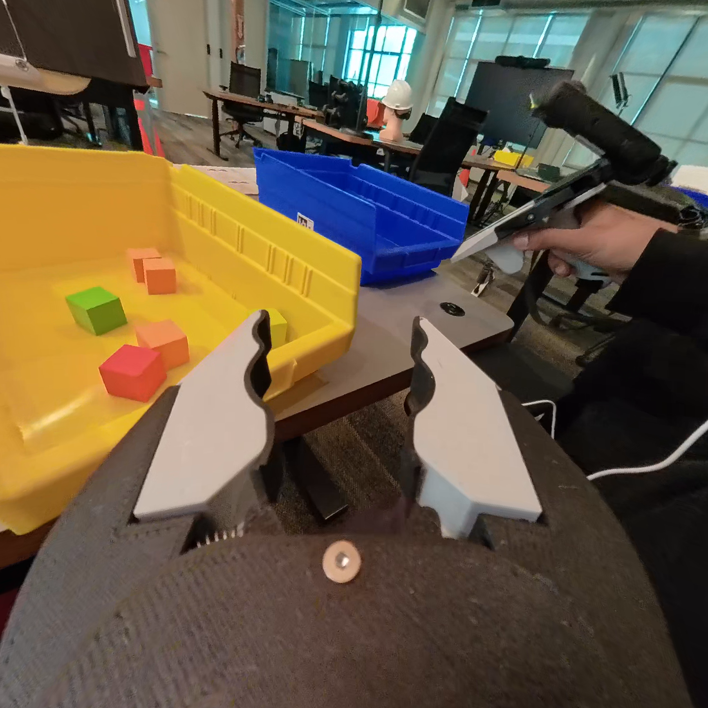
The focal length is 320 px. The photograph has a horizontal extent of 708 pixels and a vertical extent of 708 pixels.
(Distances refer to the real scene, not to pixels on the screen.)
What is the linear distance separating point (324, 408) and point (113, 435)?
0.462ft

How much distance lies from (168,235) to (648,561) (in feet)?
1.651

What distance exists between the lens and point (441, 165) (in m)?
2.111

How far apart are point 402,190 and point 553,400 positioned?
0.412 metres

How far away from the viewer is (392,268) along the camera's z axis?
1.368ft

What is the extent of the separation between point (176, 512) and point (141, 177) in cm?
38.6

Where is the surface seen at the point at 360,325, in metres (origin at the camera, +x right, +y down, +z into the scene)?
(0.007, -0.032, 0.344)

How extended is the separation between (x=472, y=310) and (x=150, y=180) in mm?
413

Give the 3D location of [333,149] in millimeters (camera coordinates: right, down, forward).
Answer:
(-153, -1531, 2319)

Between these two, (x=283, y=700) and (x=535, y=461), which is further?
(x=535, y=461)

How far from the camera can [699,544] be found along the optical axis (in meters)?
0.176

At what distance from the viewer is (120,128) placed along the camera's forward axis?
3.151 meters

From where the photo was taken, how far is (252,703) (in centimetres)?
3.8

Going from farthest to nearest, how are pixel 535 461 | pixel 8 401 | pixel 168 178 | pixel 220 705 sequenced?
pixel 168 178 > pixel 8 401 > pixel 535 461 > pixel 220 705

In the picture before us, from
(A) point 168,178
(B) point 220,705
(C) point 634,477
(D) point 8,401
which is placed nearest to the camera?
(B) point 220,705

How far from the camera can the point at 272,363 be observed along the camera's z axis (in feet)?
0.634

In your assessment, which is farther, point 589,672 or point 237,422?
point 237,422

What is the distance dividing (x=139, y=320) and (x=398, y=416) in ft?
3.307

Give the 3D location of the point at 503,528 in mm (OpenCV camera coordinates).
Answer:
(28, 32, 60)

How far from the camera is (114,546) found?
55 millimetres

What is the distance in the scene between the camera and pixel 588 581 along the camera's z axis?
5.3 cm

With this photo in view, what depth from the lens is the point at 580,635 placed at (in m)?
0.045

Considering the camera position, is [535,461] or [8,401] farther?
[8,401]
